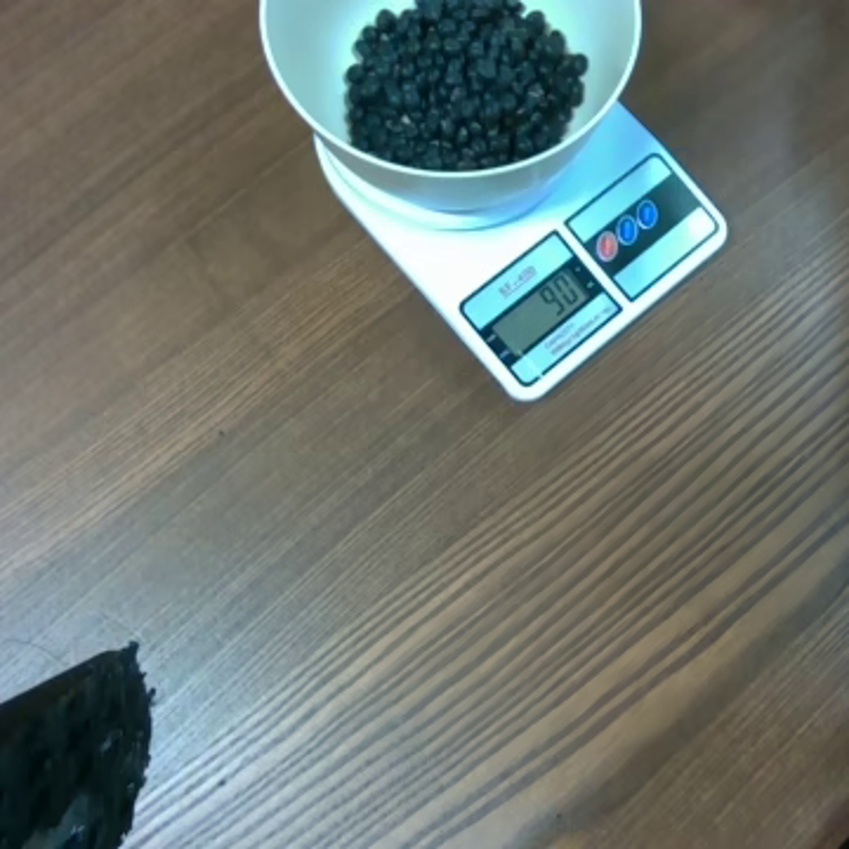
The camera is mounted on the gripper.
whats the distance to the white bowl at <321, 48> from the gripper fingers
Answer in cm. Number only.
36.9

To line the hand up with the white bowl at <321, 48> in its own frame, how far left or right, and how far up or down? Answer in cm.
9.9 left, then 7.5 up

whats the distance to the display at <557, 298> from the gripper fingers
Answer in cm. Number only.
31.6

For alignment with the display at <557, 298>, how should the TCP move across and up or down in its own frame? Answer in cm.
1.8 right, then 4.2 down

